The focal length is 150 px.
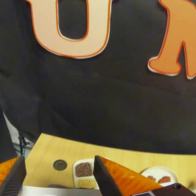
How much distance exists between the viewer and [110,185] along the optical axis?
0.320 feet

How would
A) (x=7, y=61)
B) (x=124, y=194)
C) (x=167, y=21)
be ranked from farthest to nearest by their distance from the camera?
(x=7, y=61) > (x=167, y=21) > (x=124, y=194)

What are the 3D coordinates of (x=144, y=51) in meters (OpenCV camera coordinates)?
(0.150, -0.158, 0.421)

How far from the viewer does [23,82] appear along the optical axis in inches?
25.76

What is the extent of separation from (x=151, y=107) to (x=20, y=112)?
2.324 feet

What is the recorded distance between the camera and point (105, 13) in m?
0.379

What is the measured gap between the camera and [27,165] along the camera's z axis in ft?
1.610

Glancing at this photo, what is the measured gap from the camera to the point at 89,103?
1.937 feet

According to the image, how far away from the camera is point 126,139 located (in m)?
0.652

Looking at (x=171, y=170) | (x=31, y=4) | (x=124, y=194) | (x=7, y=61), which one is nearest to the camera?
(x=124, y=194)

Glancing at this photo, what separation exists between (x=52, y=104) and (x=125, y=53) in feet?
1.366

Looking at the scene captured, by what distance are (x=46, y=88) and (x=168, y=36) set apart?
52.8cm

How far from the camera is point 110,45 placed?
0.442 metres

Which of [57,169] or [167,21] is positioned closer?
[167,21]

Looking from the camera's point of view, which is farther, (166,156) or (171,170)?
(166,156)

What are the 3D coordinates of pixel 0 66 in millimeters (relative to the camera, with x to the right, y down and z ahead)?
(-467, -185, 595)

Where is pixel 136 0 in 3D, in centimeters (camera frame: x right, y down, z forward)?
(13.3, -30.9, 32.8)

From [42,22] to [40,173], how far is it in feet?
2.125

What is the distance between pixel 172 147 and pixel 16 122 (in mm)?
927

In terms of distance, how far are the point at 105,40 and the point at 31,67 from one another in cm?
35.7

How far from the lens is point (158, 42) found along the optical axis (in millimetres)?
392

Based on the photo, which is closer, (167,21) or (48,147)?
(167,21)

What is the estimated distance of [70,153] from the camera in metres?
0.578
